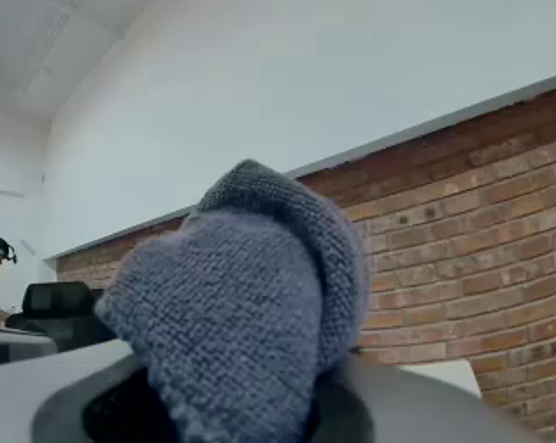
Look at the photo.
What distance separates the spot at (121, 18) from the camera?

~1540 millimeters

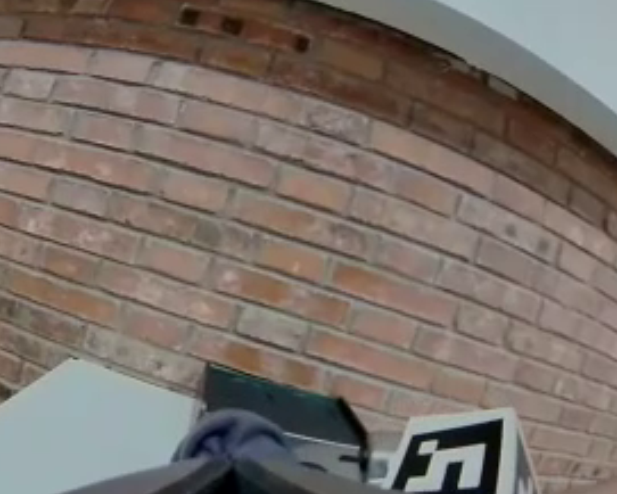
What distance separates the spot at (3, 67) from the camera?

~464 millimeters

